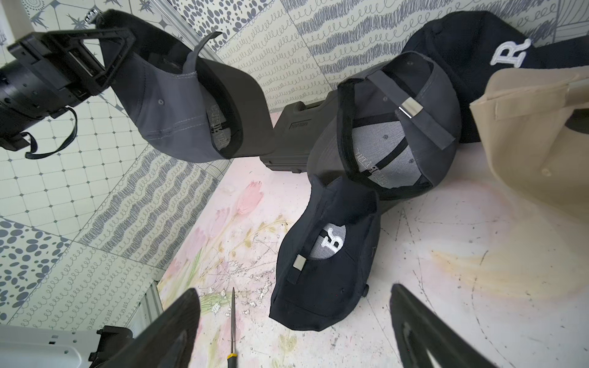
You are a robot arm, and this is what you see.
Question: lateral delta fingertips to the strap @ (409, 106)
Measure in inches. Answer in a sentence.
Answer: The off-center distance of the strap @ (409, 106) from the gripper centerline is 5.5 inches right.

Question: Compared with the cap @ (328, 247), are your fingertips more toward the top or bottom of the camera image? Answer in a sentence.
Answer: The fingertips are nearer the bottom of the camera image than the cap @ (328, 247).

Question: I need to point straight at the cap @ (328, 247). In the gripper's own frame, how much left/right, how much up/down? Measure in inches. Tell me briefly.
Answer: Go 2.4 inches right and 6.6 inches down.

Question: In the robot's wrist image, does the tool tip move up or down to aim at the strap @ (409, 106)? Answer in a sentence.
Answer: The gripper, to aim squarely at the strap @ (409, 106), must move in the image up.

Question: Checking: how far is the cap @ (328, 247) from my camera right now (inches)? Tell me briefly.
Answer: The camera is separated from the cap @ (328, 247) by 14.0 inches.

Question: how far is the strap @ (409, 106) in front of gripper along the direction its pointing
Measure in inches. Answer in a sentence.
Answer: The remaining forward travel before the fingers are even with the strap @ (409, 106) is 7.7 inches.

